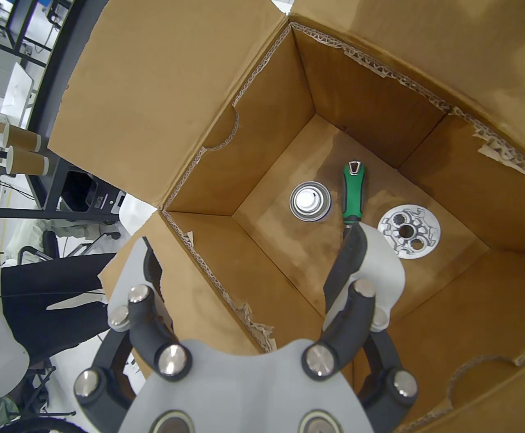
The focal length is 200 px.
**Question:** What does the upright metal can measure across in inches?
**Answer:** 1.7 inches

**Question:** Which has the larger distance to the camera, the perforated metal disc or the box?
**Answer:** the box

